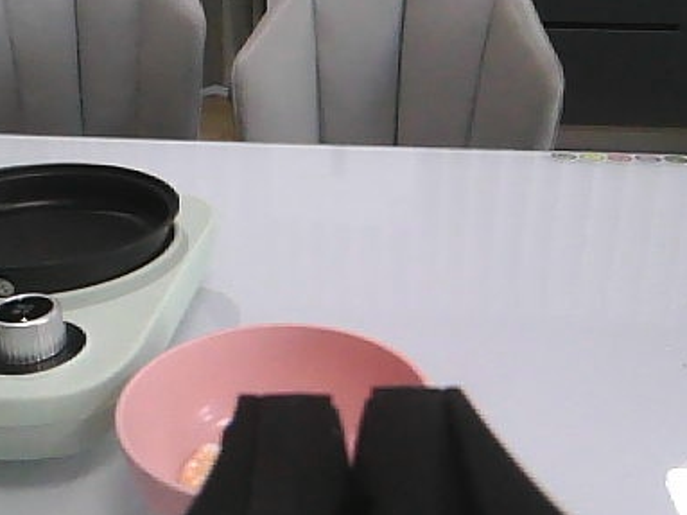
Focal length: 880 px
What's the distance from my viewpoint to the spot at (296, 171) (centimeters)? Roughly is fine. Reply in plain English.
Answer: Seen from the camera, the spot at (296, 171) lies at a depth of 83 centimeters.
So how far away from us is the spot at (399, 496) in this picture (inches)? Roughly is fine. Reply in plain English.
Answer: The z-distance from the camera to the spot at (399, 496) is 4 inches.
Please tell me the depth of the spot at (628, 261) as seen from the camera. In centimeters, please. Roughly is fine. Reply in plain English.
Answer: The distance between the lens and the spot at (628, 261) is 66 centimeters.
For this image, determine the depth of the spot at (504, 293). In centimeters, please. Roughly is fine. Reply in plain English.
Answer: In this image, the depth of the spot at (504, 293) is roughly 61 centimeters.
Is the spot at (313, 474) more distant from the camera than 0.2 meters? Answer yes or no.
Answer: No
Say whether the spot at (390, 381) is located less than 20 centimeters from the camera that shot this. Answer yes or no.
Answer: No
